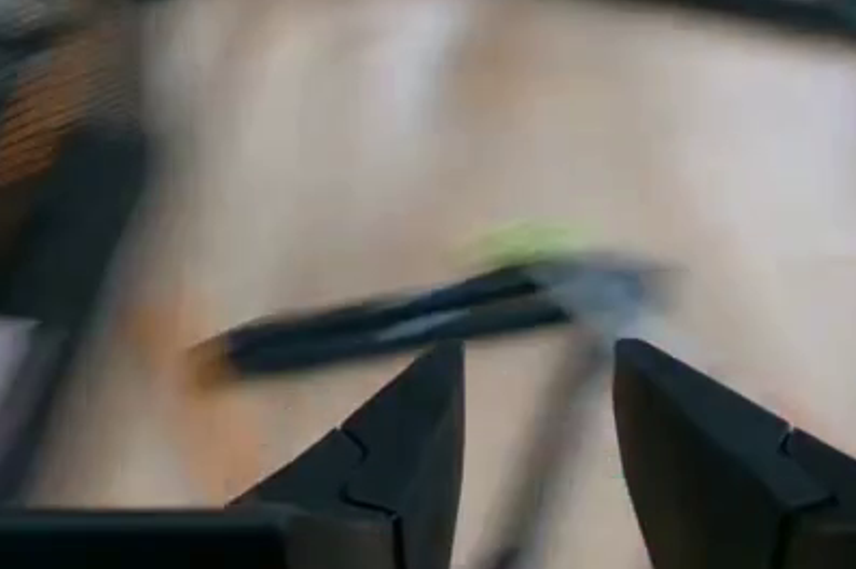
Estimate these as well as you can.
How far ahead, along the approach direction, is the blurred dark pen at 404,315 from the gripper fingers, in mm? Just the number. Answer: 128
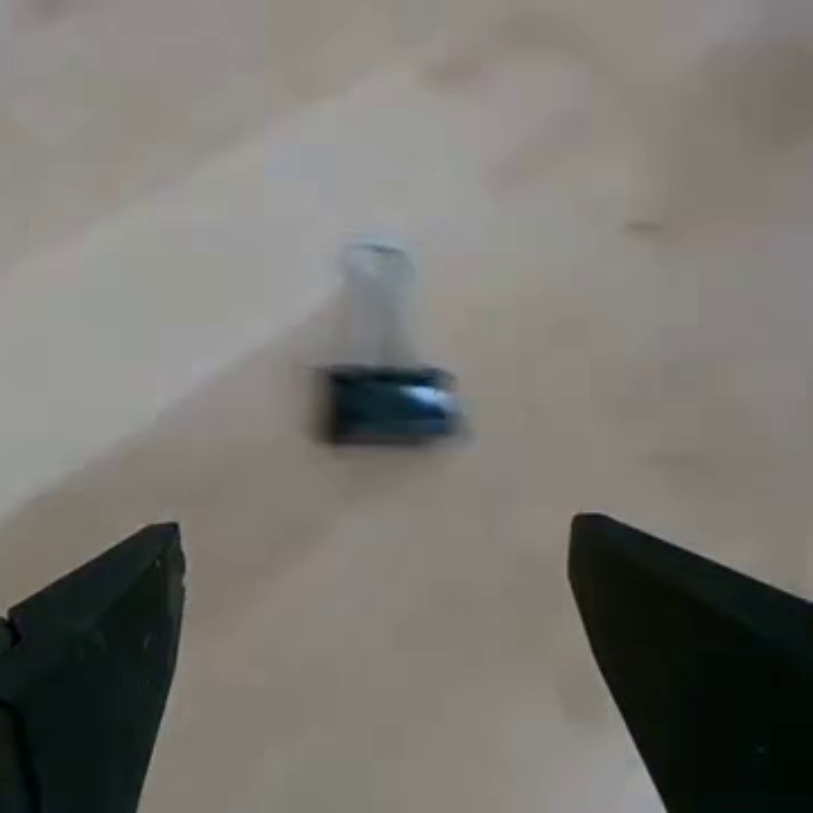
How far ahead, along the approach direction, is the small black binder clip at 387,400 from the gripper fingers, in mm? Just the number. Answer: 85
